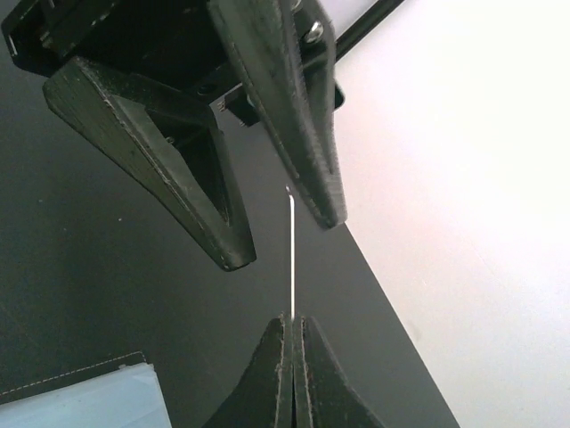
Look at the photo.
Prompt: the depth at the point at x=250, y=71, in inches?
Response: About 3.5 in

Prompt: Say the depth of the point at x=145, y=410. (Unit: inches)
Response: About 8.3 in

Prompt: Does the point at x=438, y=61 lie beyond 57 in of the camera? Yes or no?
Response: No

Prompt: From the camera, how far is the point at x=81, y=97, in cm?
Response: About 10.1 cm

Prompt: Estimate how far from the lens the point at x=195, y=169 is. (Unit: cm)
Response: About 14.1 cm

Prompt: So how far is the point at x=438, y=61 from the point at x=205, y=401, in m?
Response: About 0.767 m

